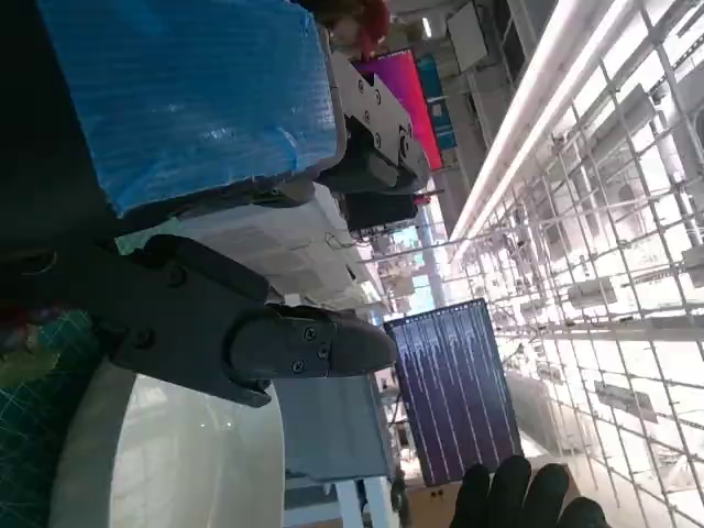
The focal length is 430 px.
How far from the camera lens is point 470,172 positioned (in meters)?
5.292

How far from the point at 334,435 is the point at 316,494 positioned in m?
0.214

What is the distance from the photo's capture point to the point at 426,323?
1.381m

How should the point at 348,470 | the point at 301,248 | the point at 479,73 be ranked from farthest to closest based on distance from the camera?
1. the point at 479,73
2. the point at 301,248
3. the point at 348,470

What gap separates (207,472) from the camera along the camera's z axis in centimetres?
37.7

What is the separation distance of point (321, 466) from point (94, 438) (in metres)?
1.126

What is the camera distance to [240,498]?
395 mm

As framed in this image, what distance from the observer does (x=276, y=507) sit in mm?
392

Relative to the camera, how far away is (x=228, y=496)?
1.287ft

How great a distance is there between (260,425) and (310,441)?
88.6 cm

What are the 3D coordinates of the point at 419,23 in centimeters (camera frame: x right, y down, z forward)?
(81.9, -288.1, 507.4)

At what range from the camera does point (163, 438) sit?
32.2cm

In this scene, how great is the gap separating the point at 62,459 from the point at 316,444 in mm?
1112

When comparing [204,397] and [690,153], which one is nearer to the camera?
[204,397]

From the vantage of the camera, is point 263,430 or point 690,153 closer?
point 263,430

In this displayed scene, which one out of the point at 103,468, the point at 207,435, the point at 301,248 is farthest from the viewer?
the point at 301,248

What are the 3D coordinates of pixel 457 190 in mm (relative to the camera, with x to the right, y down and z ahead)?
(1340, -955, 5427)

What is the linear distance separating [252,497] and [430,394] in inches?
43.17

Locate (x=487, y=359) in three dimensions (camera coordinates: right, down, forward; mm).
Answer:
(443, 298, 1390)

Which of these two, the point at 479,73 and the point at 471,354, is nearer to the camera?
the point at 471,354

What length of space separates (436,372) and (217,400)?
3.596 ft

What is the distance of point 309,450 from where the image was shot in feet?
4.067

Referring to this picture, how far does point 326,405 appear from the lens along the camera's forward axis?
1265 millimetres
